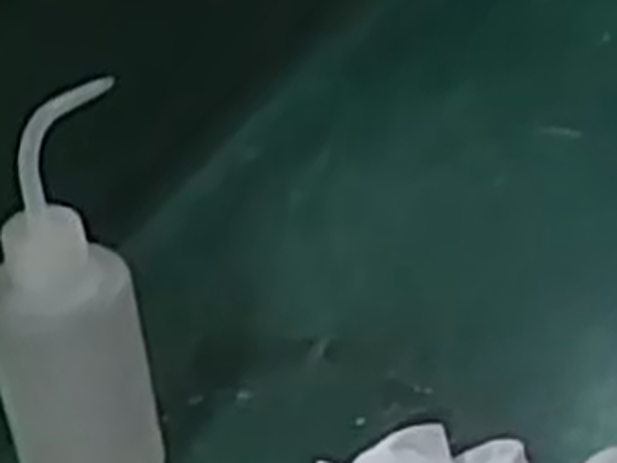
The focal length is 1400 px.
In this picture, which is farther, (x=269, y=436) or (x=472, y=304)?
(x=472, y=304)

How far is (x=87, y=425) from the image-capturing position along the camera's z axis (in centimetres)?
57.7

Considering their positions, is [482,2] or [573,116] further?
[482,2]

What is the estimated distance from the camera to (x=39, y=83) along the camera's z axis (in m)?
1.58

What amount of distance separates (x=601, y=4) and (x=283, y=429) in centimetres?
47.6

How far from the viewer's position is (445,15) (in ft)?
3.18

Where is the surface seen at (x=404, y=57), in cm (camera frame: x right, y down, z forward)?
(6.3, -11.3, 91.2)

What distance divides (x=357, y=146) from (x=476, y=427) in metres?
0.24

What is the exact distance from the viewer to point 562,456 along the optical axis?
604 mm

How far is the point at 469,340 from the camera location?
0.68 m

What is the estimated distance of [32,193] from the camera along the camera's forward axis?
1.782 feet

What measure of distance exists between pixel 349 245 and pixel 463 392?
0.13 m

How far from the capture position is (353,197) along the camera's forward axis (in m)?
0.78

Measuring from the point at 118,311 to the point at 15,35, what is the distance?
3.283 feet

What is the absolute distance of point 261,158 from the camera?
2.681ft

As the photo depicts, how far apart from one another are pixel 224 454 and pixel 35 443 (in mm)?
89

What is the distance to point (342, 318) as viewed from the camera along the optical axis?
69.6 centimetres

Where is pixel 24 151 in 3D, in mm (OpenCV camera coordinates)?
(-108, -30, 536)

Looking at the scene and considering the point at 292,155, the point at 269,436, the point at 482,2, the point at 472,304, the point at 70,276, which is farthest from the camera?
the point at 482,2

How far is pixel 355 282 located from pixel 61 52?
950mm

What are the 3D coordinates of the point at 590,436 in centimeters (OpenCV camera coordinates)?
(12.5, 9.0, 61.6)

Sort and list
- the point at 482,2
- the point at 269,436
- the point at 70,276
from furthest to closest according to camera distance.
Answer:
the point at 482,2
the point at 269,436
the point at 70,276

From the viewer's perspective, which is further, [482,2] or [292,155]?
[482,2]
